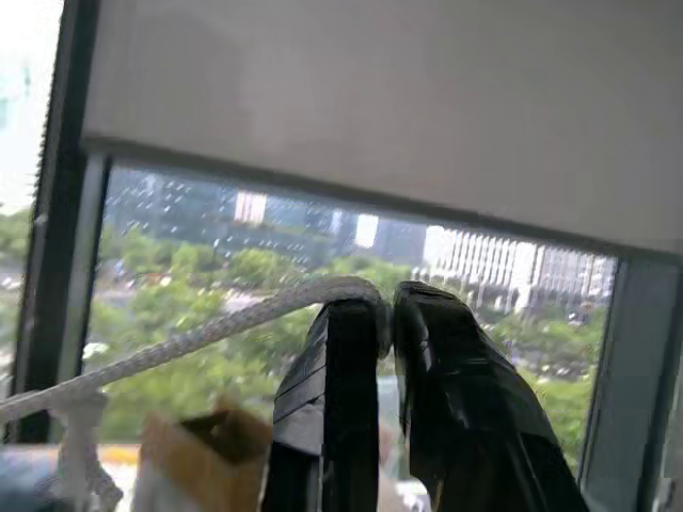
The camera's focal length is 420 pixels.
* **farther item, the spot at pixel (624, 299) vs the spot at pixel (375, 293):** The spot at pixel (624, 299).
* **the spot at pixel (387, 313) z-depth:** 89 mm.
* **camera range to the spot at pixel (453, 335):** 69 mm.
